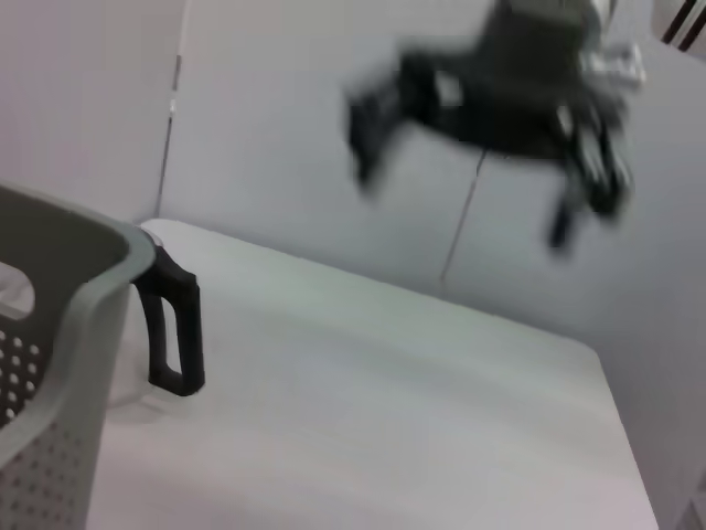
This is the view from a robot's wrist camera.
Input: Next, the distance between pixel <73, 50> and pixel <349, 86>.
[A] 530 millimetres
[B] 320 millimetres
Output: [B]
Input: How far back from the lens is pixel <122, 317>?
[A] 280 millimetres
[B] 499 millimetres
Output: [A]
Input: Can you tell if pixel <73, 50> is closer to the camera than pixel <349, 86>?
[A] No
[B] Yes
Output: [B]
Input: Between pixel <385, 346> and pixel <218, 75>, what's closest to the camera?
[A] pixel <385, 346>
[B] pixel <218, 75>
Output: [A]
Input: What's the distance to pixel <387, 247> from the camera position?
[A] 1723 millimetres
[B] 224 millimetres
[C] 442 millimetres
[D] 873 millimetres
Output: [D]
Input: What's the as-the-crow-flies distance from pixel <684, 488> to pixel <122, 317>?
[A] 1478 millimetres
[B] 870 millimetres
[C] 512 millimetres
Output: [B]
Input: Any idea how far pixel <385, 346> is from pixel <387, 247>?
[A] 105 millimetres
[B] 209 millimetres
Output: [B]
